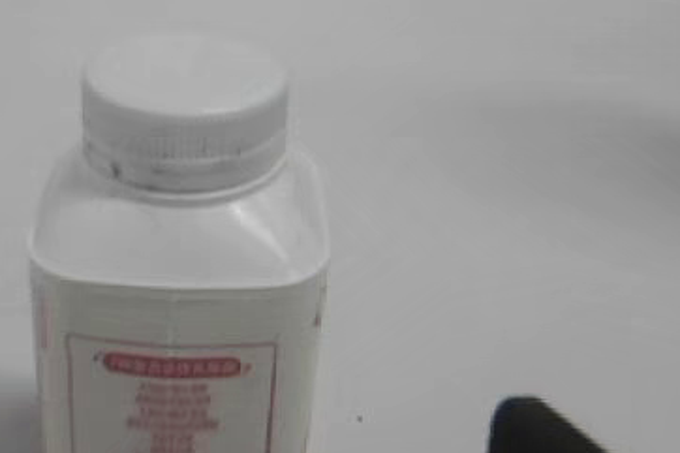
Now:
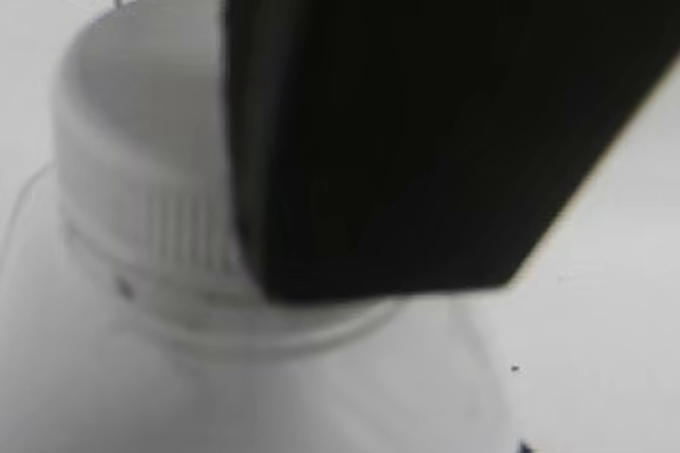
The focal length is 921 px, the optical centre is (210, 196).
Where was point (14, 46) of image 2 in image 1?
out of view
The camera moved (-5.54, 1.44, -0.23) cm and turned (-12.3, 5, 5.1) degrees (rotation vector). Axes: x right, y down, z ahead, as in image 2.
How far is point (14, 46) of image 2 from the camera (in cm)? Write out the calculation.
In image 1: out of view, so can't triangulate
Depth by eye ≈ 32.1 cm
